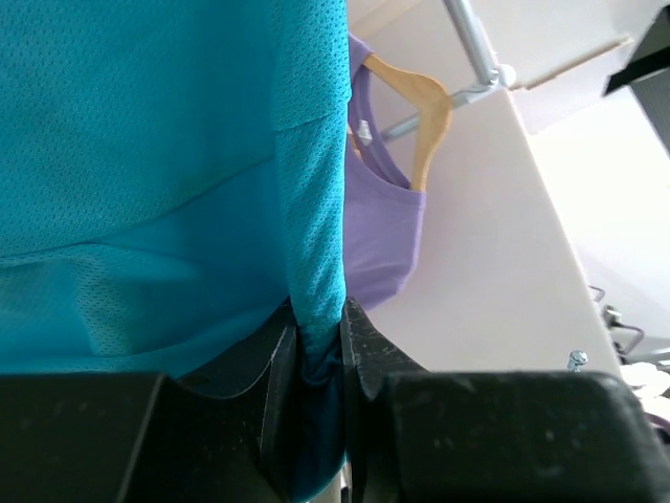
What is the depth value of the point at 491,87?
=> About 53.5 cm.
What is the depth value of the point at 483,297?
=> About 69.2 cm.
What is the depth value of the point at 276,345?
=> About 9.5 cm.
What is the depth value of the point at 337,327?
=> About 11.4 cm.
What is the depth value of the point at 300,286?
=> About 10.9 cm.
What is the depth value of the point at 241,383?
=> About 7.1 cm.
